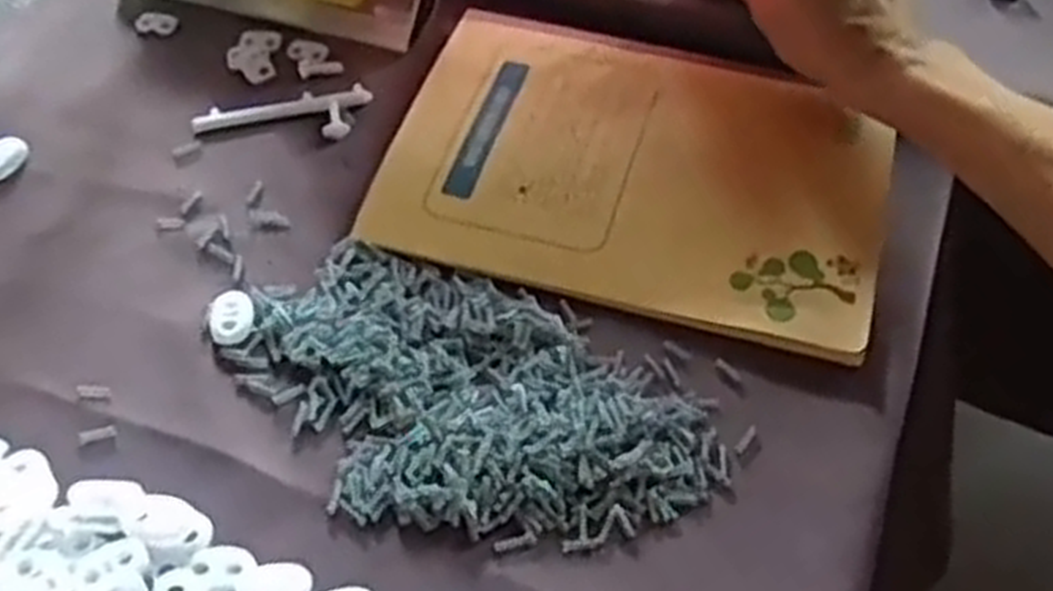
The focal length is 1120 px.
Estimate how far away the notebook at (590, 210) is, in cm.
47.1
